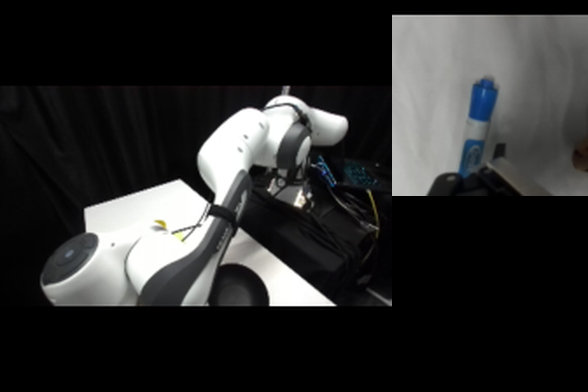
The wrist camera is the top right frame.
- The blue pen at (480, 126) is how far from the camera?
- About 0.148 meters.
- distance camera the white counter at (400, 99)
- Around 0.162 meters.
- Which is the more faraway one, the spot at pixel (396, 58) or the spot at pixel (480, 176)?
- The spot at pixel (396, 58), it's more distant.
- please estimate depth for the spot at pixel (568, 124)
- Estimated at 0.157 meters.
